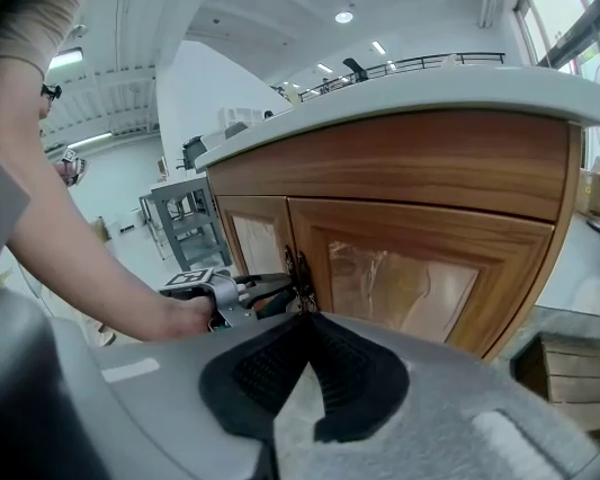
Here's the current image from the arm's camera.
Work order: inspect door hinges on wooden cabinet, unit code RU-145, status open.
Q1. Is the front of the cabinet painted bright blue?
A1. No, the front of the cabinet is brown with a wood grain.

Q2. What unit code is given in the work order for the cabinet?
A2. The unit code given is RU-145.

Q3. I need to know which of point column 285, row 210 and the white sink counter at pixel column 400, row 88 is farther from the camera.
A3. point column 285, row 210

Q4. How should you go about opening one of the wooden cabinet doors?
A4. Grip its dark ornate handle securely and pull gently so the door swings open smoothly.

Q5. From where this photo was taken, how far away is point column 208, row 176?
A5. 36.5 cm

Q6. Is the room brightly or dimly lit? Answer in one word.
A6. Brightly

